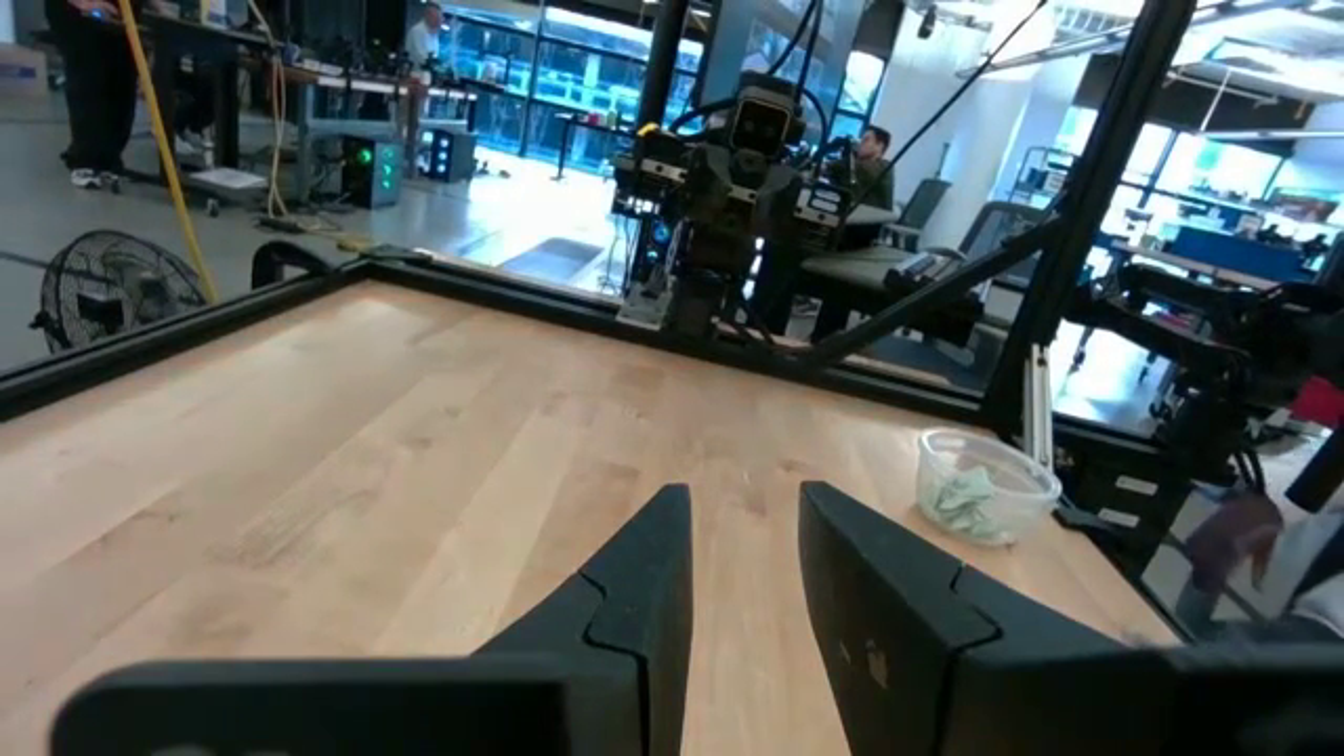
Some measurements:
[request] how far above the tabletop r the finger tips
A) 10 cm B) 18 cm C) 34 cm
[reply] B)
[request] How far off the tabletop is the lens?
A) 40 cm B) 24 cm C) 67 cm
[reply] B)
